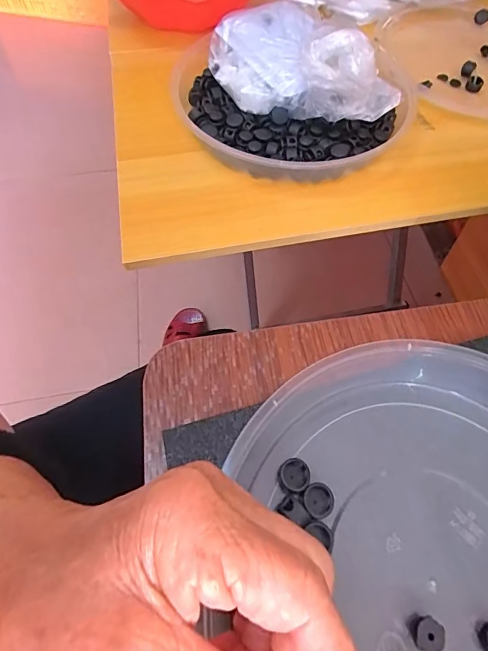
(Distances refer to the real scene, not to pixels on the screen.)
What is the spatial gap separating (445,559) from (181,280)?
0.793m

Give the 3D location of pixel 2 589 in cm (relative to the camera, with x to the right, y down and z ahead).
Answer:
(-7.1, 7.6, 14.5)

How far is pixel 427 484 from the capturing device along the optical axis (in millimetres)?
264

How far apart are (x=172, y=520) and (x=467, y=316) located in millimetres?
278

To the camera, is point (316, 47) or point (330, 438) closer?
point (330, 438)

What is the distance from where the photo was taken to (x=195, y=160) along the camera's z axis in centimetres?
39.5

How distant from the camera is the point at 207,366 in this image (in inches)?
11.87

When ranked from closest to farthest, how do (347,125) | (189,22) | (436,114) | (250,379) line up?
(250,379) < (347,125) < (436,114) < (189,22)

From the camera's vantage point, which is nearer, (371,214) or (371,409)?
(371,409)

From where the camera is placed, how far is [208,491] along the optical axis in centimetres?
14.0

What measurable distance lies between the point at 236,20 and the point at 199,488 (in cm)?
42.8

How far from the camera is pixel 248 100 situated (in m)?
0.384

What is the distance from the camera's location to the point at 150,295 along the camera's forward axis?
990 mm

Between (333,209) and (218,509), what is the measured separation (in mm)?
288

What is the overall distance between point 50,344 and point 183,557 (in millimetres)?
991

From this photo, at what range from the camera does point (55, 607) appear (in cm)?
13.6

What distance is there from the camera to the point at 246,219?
36.3 centimetres

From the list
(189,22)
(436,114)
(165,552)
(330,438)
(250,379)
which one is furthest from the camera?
(189,22)

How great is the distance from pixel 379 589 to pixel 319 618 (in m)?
0.130

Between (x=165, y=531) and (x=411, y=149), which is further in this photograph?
(x=411, y=149)

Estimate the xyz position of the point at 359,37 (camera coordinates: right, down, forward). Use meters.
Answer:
(0.093, -0.233, 0.315)

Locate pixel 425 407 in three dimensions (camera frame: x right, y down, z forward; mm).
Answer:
(116, 50, 284)

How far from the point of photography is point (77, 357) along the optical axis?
1.046 m
